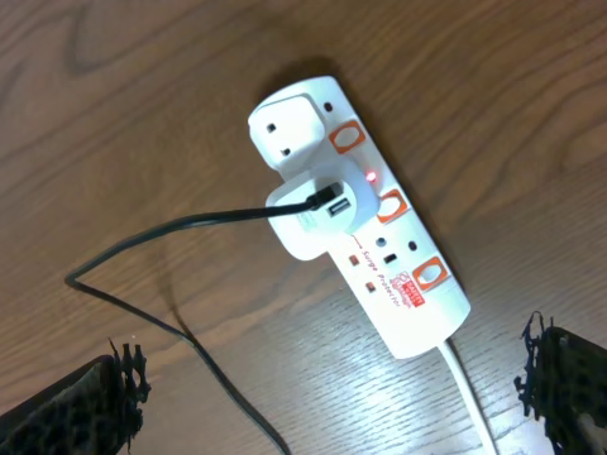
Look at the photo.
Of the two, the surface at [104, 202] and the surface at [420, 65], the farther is the surface at [104, 202].
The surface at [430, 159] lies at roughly 0.287 m from the camera.
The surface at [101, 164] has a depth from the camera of 0.342 m.
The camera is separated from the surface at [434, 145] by 0.285 m.
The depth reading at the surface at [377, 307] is 0.286 m.
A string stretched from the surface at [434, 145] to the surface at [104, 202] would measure 0.270 m.
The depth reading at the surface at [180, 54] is 0.311 m.
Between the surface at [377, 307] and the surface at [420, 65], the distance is 0.170 m.
